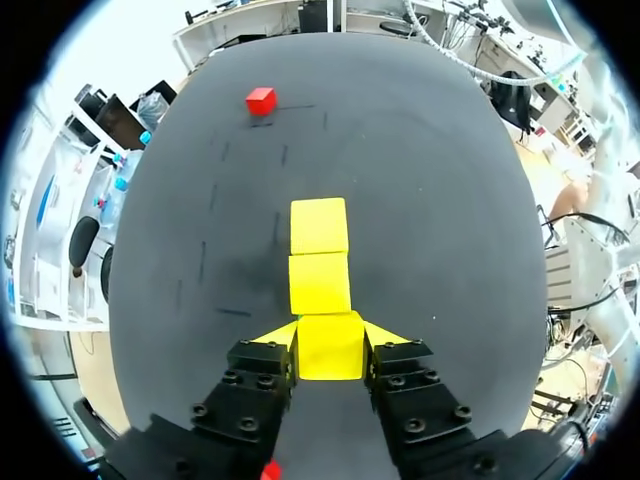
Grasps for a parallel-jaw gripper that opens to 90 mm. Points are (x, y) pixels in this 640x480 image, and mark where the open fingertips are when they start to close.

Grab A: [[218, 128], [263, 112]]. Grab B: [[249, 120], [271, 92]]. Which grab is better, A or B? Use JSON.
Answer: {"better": "B", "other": "finger_hits_object"}

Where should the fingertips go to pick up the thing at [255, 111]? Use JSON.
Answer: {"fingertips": [[240, 112], [286, 99]]}

